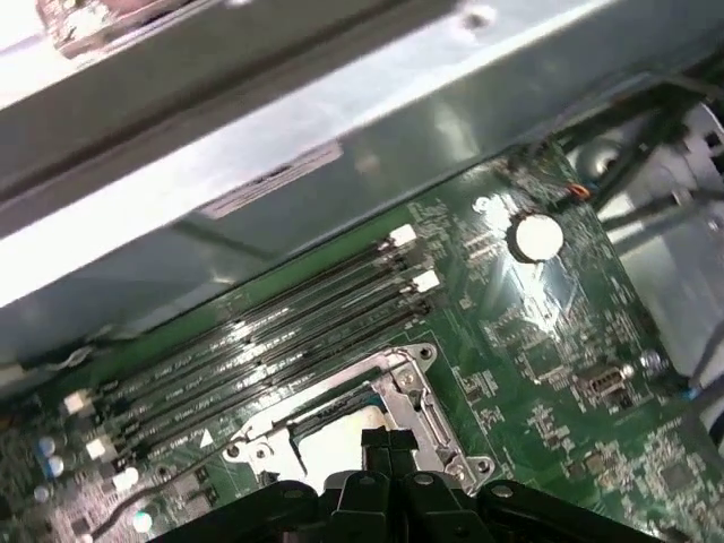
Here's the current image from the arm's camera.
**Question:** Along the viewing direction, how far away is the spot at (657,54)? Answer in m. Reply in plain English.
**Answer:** The distance between the lens and the spot at (657,54) is 0.164 meters.

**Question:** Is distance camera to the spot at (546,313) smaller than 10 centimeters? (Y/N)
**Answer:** N

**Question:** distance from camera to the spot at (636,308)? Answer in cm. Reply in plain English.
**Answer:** The distance from the camera to the spot at (636,308) is 20.2 centimeters.

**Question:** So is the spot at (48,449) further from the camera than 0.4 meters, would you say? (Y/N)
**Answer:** N

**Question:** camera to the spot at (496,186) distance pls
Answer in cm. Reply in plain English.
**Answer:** The camera sees the spot at (496,186) at a depth of 20.2 centimeters.

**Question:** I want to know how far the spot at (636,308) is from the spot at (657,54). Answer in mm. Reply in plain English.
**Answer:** The vector from the spot at (636,308) to the spot at (657,54) has a length of 105 millimeters.

